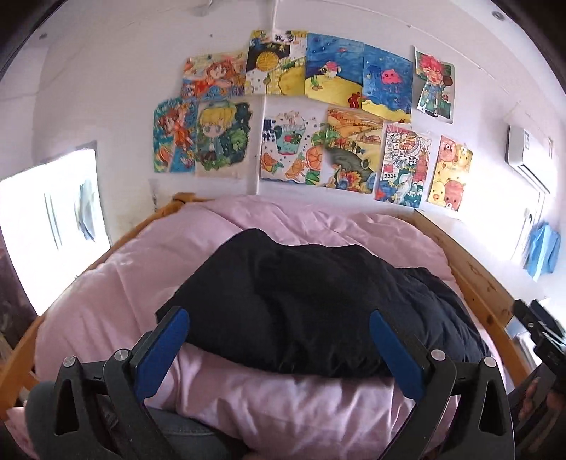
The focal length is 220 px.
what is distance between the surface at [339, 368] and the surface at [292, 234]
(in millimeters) 551 mm
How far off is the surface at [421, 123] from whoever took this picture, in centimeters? 74.0 cm
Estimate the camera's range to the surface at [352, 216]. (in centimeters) 87.0 cm
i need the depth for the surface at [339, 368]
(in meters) 0.195 m
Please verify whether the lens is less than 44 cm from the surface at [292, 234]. no
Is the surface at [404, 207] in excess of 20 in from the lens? yes
